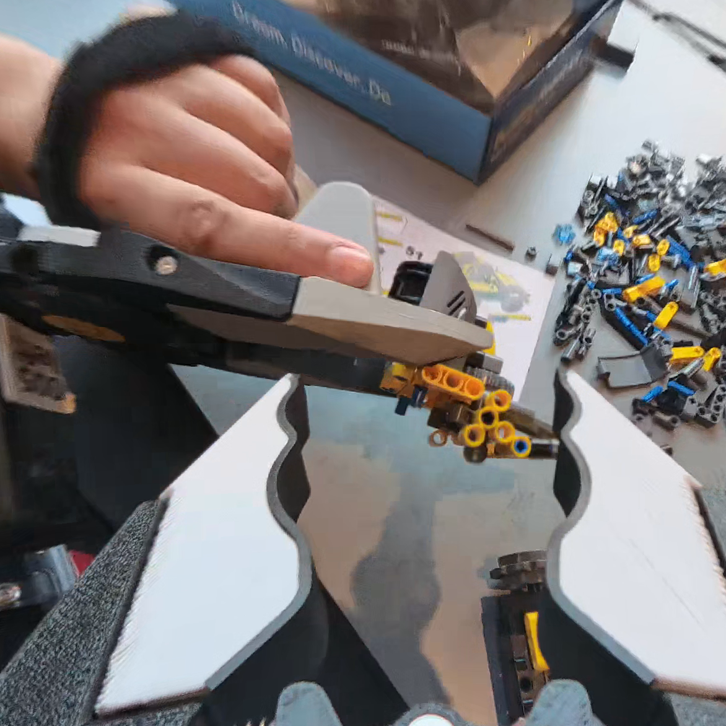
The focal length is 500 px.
From the lens, the spot at pixel (361, 386) is about 0.225 meters away.
In this photo, of the spot at pixel (460, 673) and the spot at pixel (714, 590), the one closer to the camera is the spot at pixel (714, 590).
The spot at pixel (692, 379) is more remote from the camera than the spot at pixel (567, 553) by 0.224 meters.
In camera coordinates, the spot at pixel (585, 472) has a depth of 0.089 meters.
Relative to the camera, the spot at pixel (469, 350) sits at a depth of 0.167 meters.
